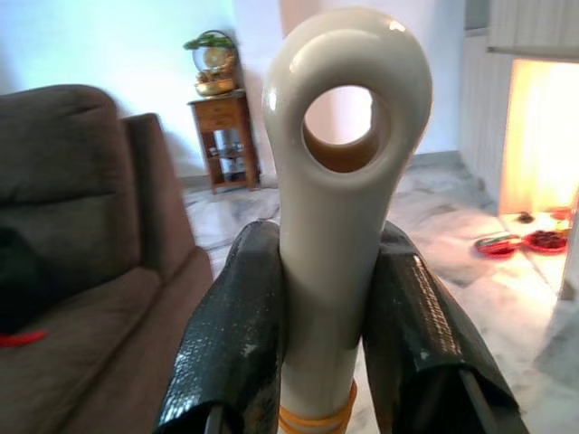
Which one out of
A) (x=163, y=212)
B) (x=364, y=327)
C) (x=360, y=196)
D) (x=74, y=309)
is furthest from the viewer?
(x=163, y=212)

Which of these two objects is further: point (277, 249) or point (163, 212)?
point (163, 212)

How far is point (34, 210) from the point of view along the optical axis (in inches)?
31.00

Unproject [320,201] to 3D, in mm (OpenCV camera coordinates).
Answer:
(5, -3, 64)

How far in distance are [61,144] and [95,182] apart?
0.102 m

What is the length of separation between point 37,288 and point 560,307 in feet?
5.201

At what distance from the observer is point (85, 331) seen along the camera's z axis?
70.6 centimetres

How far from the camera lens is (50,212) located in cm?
78.3

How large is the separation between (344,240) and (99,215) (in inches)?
33.06

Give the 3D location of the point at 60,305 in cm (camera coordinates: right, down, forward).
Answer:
(-47.5, 18.3, 74.9)

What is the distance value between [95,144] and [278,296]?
853 mm

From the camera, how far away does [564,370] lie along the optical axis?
1.086 metres

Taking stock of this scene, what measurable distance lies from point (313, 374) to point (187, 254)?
984mm

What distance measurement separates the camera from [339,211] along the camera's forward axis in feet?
0.211

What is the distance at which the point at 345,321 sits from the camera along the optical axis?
8.0 centimetres

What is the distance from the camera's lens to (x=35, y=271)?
716mm

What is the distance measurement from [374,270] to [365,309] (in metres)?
0.010

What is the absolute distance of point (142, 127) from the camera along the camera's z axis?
91.5 cm

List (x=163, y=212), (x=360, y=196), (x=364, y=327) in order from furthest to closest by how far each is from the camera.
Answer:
(x=163, y=212) → (x=364, y=327) → (x=360, y=196)

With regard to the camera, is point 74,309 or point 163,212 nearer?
point 74,309

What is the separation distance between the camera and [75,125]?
0.777 metres

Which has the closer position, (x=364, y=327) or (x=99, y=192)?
(x=364, y=327)

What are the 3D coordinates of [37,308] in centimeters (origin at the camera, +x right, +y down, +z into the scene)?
(-51.3, 18.7, 73.7)
